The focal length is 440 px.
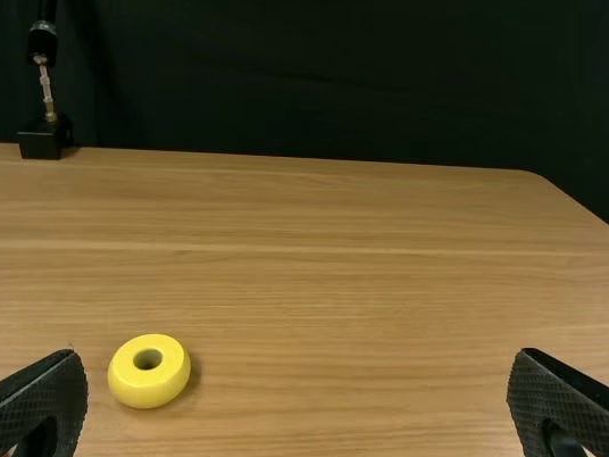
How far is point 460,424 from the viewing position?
0.282m

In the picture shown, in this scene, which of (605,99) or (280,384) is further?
(605,99)

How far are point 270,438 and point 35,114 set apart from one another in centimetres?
59.6

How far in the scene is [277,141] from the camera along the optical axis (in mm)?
696

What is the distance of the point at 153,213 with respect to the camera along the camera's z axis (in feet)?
1.510

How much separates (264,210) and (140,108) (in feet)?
0.999

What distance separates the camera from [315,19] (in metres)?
0.616

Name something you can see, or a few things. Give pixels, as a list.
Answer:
- yellow ring (149, 371)

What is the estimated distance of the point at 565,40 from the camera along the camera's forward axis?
0.658 meters

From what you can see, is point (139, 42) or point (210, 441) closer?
point (210, 441)

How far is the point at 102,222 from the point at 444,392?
0.345 m

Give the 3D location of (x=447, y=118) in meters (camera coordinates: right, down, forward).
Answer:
(0.227, -0.175, 0.701)

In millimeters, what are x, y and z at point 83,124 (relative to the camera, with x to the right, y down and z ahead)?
(-336, -158, 654)

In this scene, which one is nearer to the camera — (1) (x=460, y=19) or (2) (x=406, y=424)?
(2) (x=406, y=424)

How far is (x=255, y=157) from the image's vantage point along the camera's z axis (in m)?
0.611

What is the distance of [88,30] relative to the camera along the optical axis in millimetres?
594

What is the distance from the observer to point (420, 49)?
2.124ft

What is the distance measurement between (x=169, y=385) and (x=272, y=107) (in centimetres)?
49.5
